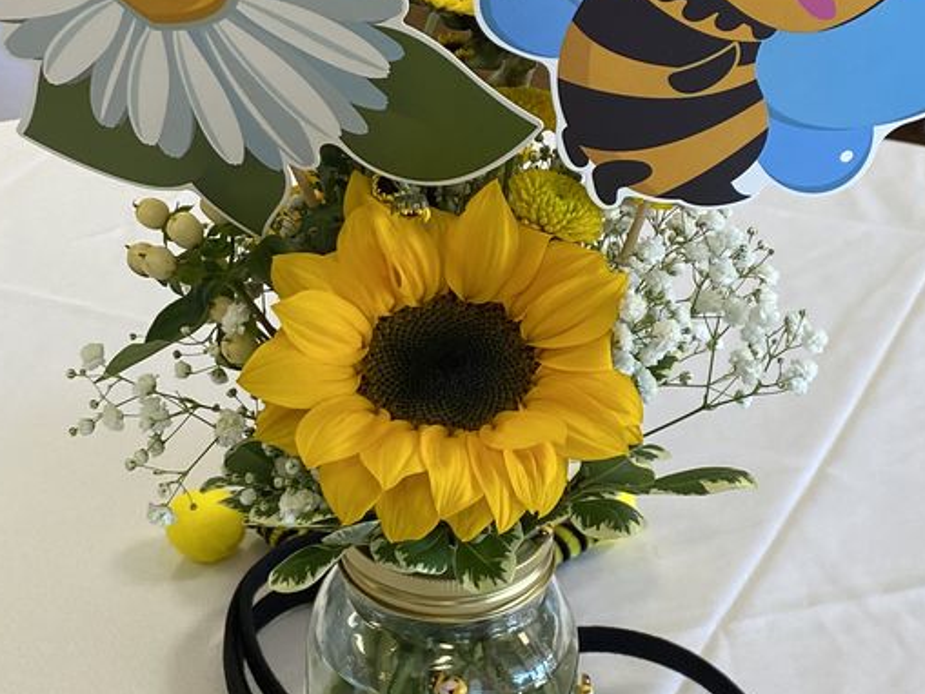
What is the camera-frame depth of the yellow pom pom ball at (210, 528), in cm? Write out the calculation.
Opposite edges: (165, 528), (246, 528)
Real size across the line of sight: about 4.9 cm
Size in the image = 246 - 165 = 81 px
Focal length: about 1710 px
Distance = focal length * real size / size in the image = 1710 * 4.9 / 81 = 103.4 cm
